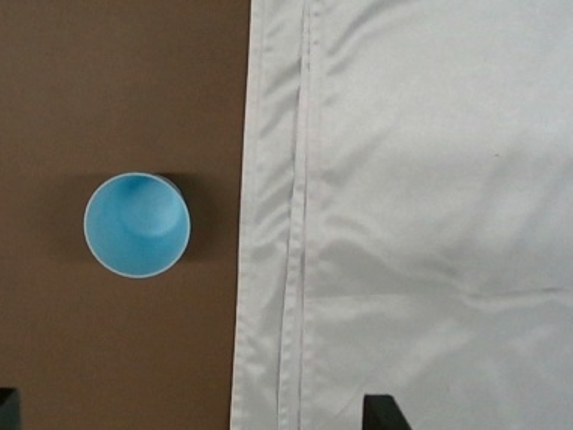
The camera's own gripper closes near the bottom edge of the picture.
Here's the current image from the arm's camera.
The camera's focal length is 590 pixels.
Tell me how to nudge the arm so it's aiming right at the cup @ <137, 226>. (in millimeters) -> Left 68 mm, up 11 mm
Along the viewing direction, how far away is the cup @ <137, 226> in millimeters? -> Approx. 499 mm
